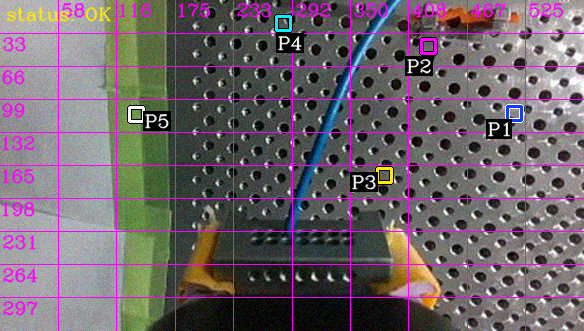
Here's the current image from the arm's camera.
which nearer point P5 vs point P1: Point P1.
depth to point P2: 343 millimeters.
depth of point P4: 358 millimeters.
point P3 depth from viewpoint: 371 millimeters.
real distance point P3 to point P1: 100 millimeters.
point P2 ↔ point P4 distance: 104 millimeters.
